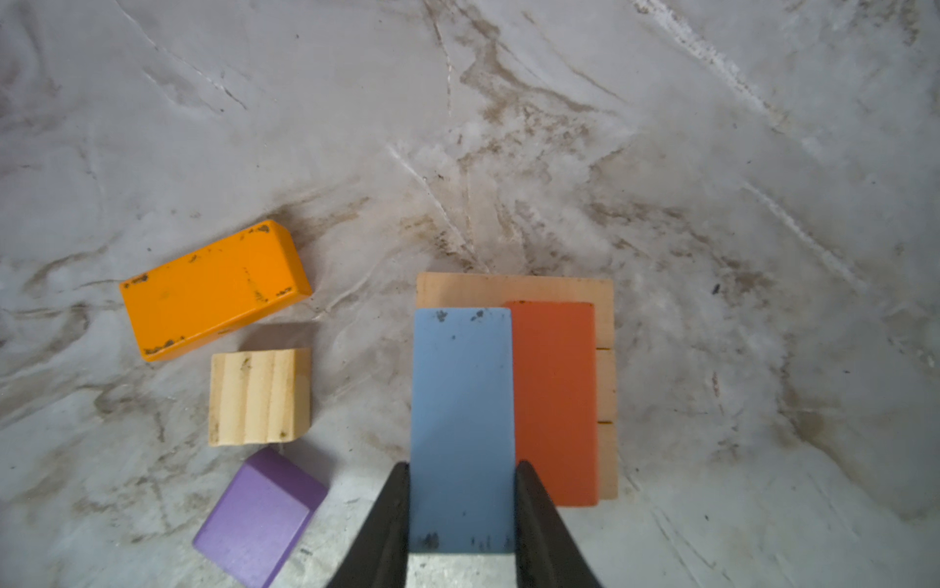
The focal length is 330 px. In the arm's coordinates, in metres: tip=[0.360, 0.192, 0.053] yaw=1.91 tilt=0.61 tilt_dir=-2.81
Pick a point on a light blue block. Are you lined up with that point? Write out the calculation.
Light blue block: pixel (460, 407)
Spot straight below the gripper: (458, 480)
Error right in the picture ≈ 0.001 m
Error up in the picture ≈ 0.020 m
Picture right, in the arm's axes = (cos(yaw), sin(yaw)) = (cos(1.91), sin(1.91)) = (-0.333, 0.943)
Picture up, in the arm's axes = (-sin(yaw), cos(yaw)) = (-0.943, -0.333)
Move = error right × picture right + error up × picture up = 0.001 × (-0.333, 0.943) + 0.020 × (-0.943, -0.333) = (-0.019, -0.006) m
New position = tip + move = (0.360, 0.192) + (-0.019, -0.006) = (0.341, 0.186) m
Distance to move = √((-0.019)² + (-0.006)²) = 0.01992 m
Lined up (within 0.02 m)? 0.01992 < 0.02, so yes
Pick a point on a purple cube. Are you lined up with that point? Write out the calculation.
Purple cube: pixel (260, 513)
Spot straight below the gripper: (458, 480)
Error right in the picture ≈ -0.066 m
Error up in the picture ≈ -0.017 m
Picture right, in the arm's axes = (cos(yaw), sin(yaw)) = (cos(1.91), sin(1.91)) = (-0.333, 0.943)
Picture up, in the arm's axes = (-sin(yaw), cos(yaw)) = (-0.943, -0.333)
Move = error right × picture right + error up × picture up = -0.066 × (-0.333, 0.943) + (-0.017) × (-0.943, -0.333) = (0.038, -0.057) m
New position = tip + move = (0.360, 0.192) + (0.038, -0.057) = (0.398, 0.135) m
Distance to move = √(0.038² + (-0.057)²) = 0.069 m
Lined up (within 0.02 m)? 0.069 ≥ 0.02, so no
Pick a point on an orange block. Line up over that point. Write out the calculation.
Orange block: pixel (213, 290)
Spot straight below the gripper: (458, 480)
Error right in the picture ≈ -0.088 m
Error up in the picture ≈ 0.054 m
Picture right, in the arm's axes = (cos(yaw), sin(yaw)) = (cos(1.91), sin(1.91)) = (-0.333, 0.943)
Picture up, in the arm's axes = (-sin(yaw), cos(yaw)) = (-0.943, -0.333)
Move = error right × picture right + error up × picture up = -0.088 × (-0.333, 0.943) + 0.054 × (-0.943, -0.333) = (-0.022, -0.101) m
New position = tip + move = (0.360, 0.192) + (-0.022, -0.101) = (0.338, 0.091) m
Distance to move = √((-0.022)² + (-0.101)²) = 0.103 m
Lined up before the move (within 0.02 m)? 0.103 ≥ 0.02, so no
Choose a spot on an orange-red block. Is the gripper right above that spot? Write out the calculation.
Orange-red block: pixel (554, 397)
Spot straight below the gripper: (458, 480)
Error right in the picture ≈ 0.031 m
Error up in the picture ≈ 0.020 m
Picture right, in the arm's axes = (cos(yaw), sin(yaw)) = (cos(1.91), sin(1.91)) = (-0.333, 0.943)
Picture up, in the arm's axes = (-sin(yaw), cos(yaw)) = (-0.943, -0.333)
Move = error right × picture right + error up × picture up = 0.031 × (-0.333, 0.943) + 0.020 × (-0.943, -0.333) = (-0.029, 0.023) m
New position = tip + move = (0.360, 0.192) + (-0.029, 0.023) = (0.331, 0.215) m
Distance to move = √((-0.029)² + 0.023²) = 0.037 m
Lined up (within 0.02 m)? 0.037 ≥ 0.02, so no
